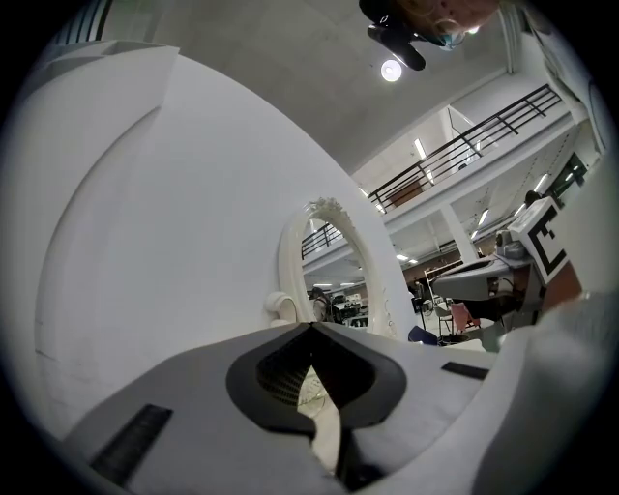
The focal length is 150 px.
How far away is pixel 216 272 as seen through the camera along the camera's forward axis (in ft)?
0.97

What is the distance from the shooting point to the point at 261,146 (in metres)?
0.61

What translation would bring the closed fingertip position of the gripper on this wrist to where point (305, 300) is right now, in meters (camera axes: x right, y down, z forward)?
(-0.022, 0.082, 0.248)

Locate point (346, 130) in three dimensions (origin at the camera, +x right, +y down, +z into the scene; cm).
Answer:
(114.0, -370.7, 381.0)

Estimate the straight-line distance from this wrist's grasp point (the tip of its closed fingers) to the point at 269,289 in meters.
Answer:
0.29

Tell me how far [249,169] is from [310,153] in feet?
2.35

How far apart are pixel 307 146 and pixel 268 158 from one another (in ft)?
1.99

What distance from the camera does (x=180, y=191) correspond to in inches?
11.46

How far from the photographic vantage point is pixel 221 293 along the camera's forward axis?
28.3 centimetres

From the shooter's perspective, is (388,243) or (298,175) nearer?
(298,175)

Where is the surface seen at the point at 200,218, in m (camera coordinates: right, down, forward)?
(-0.275, -0.073, 0.311)

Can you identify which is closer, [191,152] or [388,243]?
[191,152]

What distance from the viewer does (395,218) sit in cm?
334.1

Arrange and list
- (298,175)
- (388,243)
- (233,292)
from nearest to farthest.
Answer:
(233,292)
(298,175)
(388,243)

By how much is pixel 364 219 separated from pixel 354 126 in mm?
4509

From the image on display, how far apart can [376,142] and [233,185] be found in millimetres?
5419

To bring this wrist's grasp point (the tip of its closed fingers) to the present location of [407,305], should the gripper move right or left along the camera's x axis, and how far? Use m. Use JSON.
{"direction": "right", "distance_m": 0.809}

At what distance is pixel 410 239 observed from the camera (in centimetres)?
398.7

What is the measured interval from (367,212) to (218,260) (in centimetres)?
124.2

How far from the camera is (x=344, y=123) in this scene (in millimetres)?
3643

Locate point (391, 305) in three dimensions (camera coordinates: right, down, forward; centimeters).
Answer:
(48.3, 35.4, 77.6)

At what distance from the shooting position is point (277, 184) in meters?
0.57

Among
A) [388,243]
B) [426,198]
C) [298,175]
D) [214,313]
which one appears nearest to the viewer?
[214,313]

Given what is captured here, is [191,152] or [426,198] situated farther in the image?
[426,198]

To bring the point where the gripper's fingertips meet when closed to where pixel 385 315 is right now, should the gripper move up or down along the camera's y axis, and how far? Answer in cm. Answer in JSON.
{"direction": "down", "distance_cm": 28.7}

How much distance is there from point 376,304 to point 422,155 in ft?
21.24

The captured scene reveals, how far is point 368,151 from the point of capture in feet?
13.99
